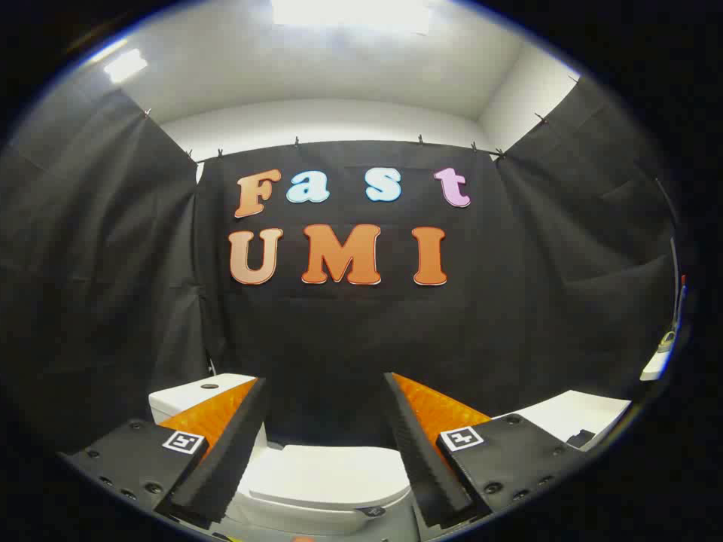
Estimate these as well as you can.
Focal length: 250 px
What's the distance from my viewpoint to the point at x=273, y=376?

109 centimetres.

Estimate the camera's range to the point at x=449, y=153.

131 centimetres.

Who's closer to the camera, the point at x=321, y=230 or the point at x=340, y=109?

The point at x=321, y=230.

How far does the camera sit from the point at x=309, y=227?

121 centimetres.

Find the distance between the point at x=401, y=180 and the camera.

126 centimetres.

Depth to the point at x=462, y=279, please.

115 centimetres.

Could you work out the distance between the point at x=401, y=180 and the point at x=273, y=376?

136 centimetres.

